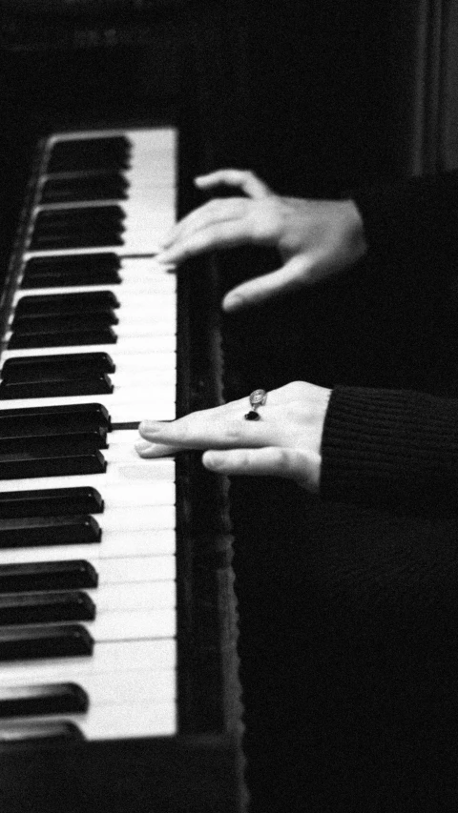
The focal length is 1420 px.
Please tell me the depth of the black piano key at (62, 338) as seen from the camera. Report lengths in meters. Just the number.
1.16
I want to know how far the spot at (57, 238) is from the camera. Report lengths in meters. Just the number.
1.29
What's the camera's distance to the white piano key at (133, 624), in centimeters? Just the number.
89
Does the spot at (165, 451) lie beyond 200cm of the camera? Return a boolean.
false
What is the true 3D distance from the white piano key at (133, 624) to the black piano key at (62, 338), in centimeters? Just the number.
34
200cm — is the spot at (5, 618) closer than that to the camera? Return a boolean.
true
